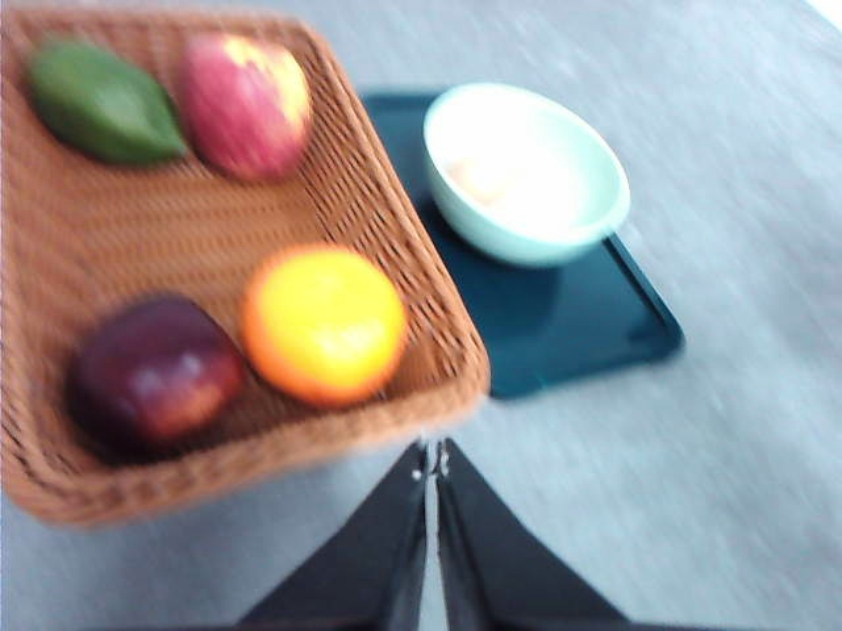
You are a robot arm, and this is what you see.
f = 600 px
Estimate the distance from the camera to the orange at (322, 312). [inches] Use a full sentence. -> The z-distance from the camera to the orange at (322, 312) is 10.4in.
Is the red apple at (246, 108) small enough across to fit a 4in opening? -> yep
Would you mind estimating how wide the green avocado at (95, 99) is (inches)? Use a full sentence. -> The width of the green avocado at (95, 99) is 2.1in.
How wide should I open the fingers to get around the orange at (322, 312) (inches)? Use a full sentence. -> Side to side, the width of the orange at (322, 312) is about 3.0in.
